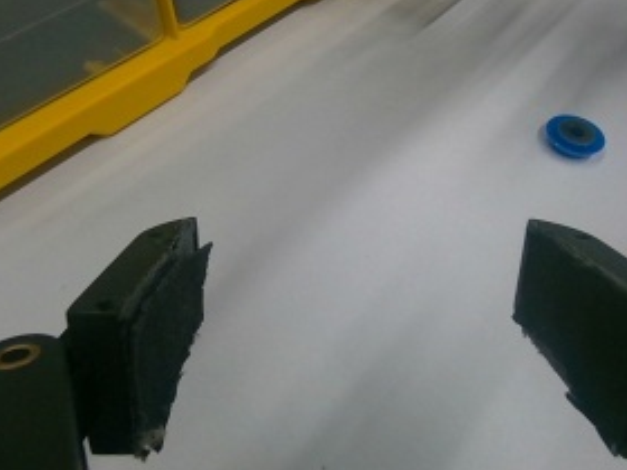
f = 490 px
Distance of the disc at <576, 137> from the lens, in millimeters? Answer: 250 mm.
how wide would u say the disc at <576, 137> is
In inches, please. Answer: 1.2 in.
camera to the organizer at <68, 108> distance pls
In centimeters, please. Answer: 23.5 cm.
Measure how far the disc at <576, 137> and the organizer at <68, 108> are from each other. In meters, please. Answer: 0.255 m.
